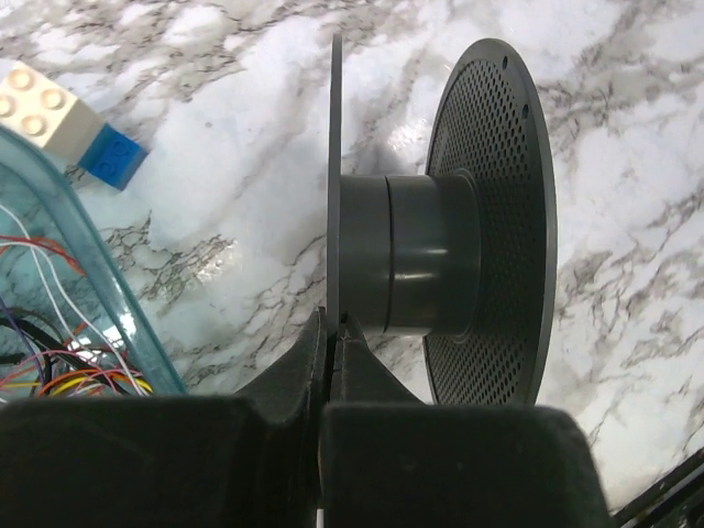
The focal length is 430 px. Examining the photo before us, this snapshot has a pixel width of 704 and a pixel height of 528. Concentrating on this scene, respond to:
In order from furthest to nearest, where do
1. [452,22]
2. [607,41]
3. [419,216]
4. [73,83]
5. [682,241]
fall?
[682,241], [607,41], [452,22], [73,83], [419,216]

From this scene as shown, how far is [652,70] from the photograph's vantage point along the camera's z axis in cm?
35.7

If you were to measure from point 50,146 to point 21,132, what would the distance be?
1.2 cm

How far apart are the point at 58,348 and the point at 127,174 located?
0.118 metres

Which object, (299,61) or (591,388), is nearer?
(299,61)

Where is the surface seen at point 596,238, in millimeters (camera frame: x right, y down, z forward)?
(203, -26, 358)

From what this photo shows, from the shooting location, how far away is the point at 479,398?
17.0 centimetres

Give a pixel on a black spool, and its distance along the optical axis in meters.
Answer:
[440, 264], 0.175 meters

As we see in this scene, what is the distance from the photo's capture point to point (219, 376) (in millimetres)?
311

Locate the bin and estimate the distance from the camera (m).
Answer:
(105, 297), 0.214 m

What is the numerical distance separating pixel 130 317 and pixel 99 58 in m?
0.186

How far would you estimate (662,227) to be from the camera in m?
0.369

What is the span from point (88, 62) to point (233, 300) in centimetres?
18.6

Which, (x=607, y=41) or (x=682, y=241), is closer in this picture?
(x=607, y=41)

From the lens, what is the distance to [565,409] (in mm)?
364

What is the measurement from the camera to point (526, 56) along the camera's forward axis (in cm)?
33.7

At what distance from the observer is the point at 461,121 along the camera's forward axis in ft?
0.646

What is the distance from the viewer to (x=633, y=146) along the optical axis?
14.11 inches

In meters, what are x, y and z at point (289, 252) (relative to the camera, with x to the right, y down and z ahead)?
(-0.047, -0.012, 0.314)
